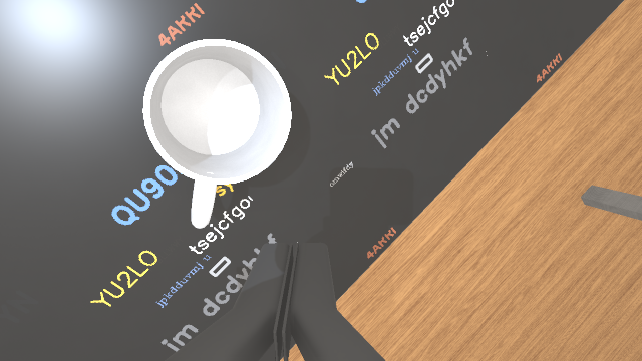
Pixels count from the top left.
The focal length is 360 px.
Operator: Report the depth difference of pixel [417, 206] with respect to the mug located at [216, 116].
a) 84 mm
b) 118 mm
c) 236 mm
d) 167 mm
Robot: a
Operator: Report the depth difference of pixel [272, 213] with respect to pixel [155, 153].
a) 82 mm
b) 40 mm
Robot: b
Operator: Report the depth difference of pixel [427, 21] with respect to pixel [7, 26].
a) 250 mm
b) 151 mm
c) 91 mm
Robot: c
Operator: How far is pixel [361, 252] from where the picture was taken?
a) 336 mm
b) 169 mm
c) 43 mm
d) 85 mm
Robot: a
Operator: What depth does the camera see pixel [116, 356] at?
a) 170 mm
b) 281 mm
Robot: b
